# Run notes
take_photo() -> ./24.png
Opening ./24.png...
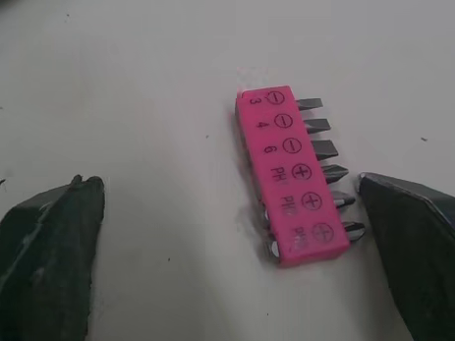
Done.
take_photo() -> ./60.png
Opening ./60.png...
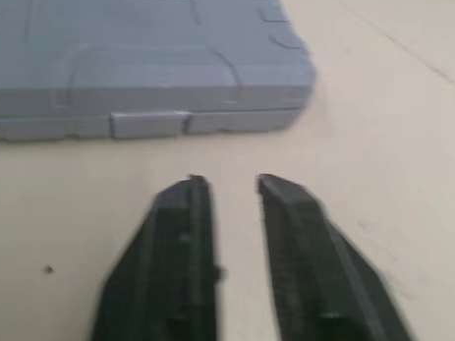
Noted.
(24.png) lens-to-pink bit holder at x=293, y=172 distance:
93 millimetres.
